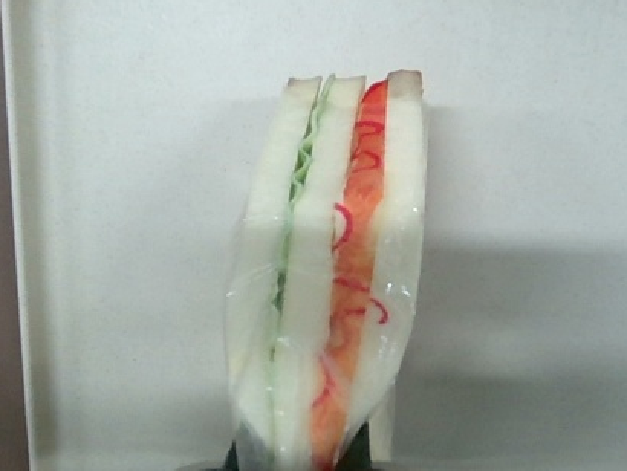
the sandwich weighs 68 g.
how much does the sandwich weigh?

the sandwich weighs 68 g.

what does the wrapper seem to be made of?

clear thin plastic

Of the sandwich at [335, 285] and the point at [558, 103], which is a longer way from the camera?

The point at [558, 103]

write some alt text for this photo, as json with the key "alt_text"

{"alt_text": "a wrapped white-bread sandwich with green and orange-red layers held above a pale surface"}

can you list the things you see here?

there's a wrapped sandwich with green and orange-red fillings, a whitish tray-like surface under it, and some dark gripper tips at the bottom edge.

